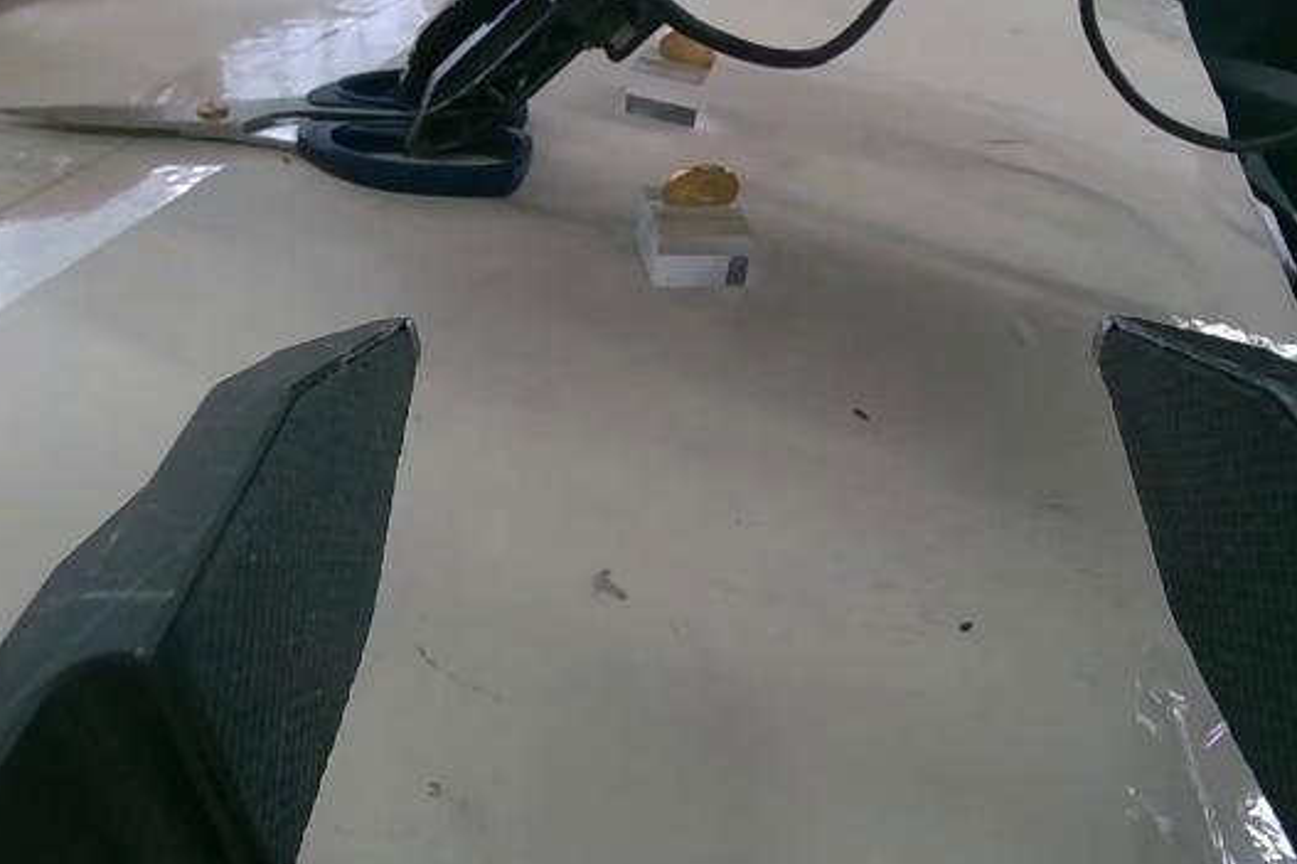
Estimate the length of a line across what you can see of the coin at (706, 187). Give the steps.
Physical span ~ 2.2 cm
Edge pixels: (663, 187), (739, 187)
Apparent span = 739 - 663 = 76 px
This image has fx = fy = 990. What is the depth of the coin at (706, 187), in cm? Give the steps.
Depth = focal length * physical span / apparent span = 990 * 2.2 / 76 = 28.7 cm
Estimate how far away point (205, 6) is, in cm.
40.9
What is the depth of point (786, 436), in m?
0.237
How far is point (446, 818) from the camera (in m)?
0.151
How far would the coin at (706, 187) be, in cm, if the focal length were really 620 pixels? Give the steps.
Depth = focal length * physical span / apparent span = 620 * 2.2 / 76 = 17.9 cm
